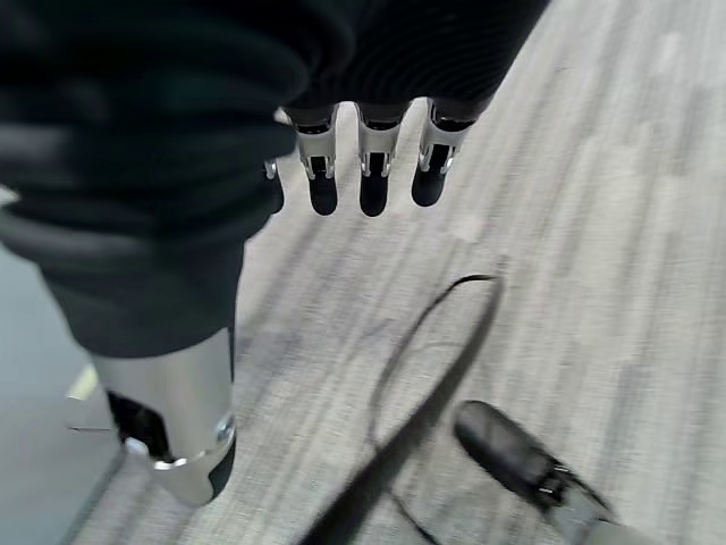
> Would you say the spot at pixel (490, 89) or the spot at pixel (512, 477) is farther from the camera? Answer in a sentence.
Out of the spot at pixel (490, 89) and the spot at pixel (512, 477), the one further from the camera is the spot at pixel (512, 477).
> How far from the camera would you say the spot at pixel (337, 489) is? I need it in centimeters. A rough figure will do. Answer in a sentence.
The spot at pixel (337, 489) has a depth from the camera of 45 cm.
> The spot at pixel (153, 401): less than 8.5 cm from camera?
Yes
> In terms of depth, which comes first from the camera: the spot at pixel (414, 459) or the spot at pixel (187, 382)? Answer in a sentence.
For the spot at pixel (414, 459) versus the spot at pixel (187, 382), closer to the camera is the spot at pixel (187, 382).
